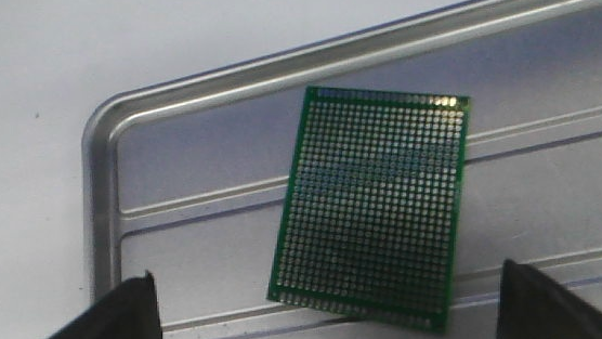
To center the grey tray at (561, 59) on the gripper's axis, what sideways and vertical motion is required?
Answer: 3.2 in to the right, then 1.6 in up.
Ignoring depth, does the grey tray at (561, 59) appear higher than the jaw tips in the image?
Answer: Yes.
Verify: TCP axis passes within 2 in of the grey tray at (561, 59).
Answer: No.
